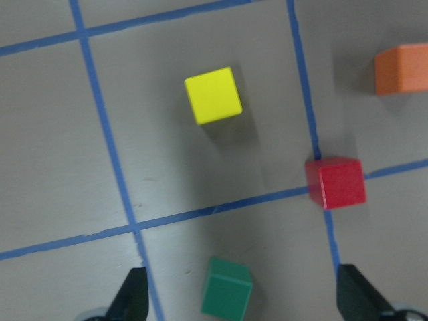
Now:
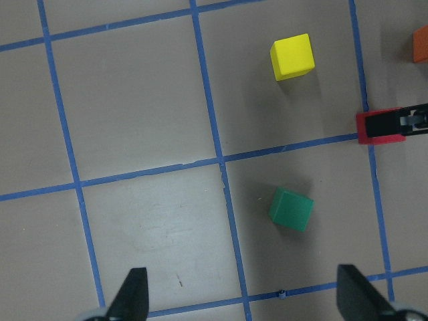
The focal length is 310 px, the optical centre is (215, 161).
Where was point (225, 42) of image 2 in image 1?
[129, 76]
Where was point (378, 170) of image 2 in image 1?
[335, 231]
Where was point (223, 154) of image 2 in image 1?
[137, 221]
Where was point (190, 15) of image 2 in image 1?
[77, 41]
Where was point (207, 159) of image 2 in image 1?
[117, 227]
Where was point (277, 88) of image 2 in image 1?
[200, 133]
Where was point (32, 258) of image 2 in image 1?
out of view
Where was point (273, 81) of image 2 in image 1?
[194, 125]
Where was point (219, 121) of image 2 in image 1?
[129, 178]
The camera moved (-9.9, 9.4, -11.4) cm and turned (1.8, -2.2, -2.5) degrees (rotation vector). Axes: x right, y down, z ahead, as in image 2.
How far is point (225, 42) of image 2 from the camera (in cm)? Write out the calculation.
In image 1: (129, 76)
Lens distortion: small
Corrected for the turn = (129, 76) rotated by (-1.8, 2.2, 2.5) degrees = (146, 84)
Shift in x = 146 − 225 = -79 px
Pixels from centre = 146 − 215 = -69 px
Depth = (focal length × move right − pixels from centre × move ahead) / shift = (310 × (-9.9) − (-69) × (-11.4)) / (-79) = (-3069 − 786.6) / (-79) = -3855.6 / (-79) = 48.8 cm
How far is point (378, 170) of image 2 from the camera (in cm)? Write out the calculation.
In image 1: (335, 231)
Lens distortion: small
Corrected for the turn = (335, 231) rotated by (-1.8, 2.2, 2.5) degrees = (346, 248)
Shift in y = 248 − 170 = 78 px
Pixels from centre = 248 − 161 = 87 px
Depth = (focal length × move down − pixels from centre × move ahead) / shift = (310 × 9.4 − 87 × (-11.4)) / 78 = (2914 − (-991.8)) / 78 = 3905.8 / 78 = 50.1 cm
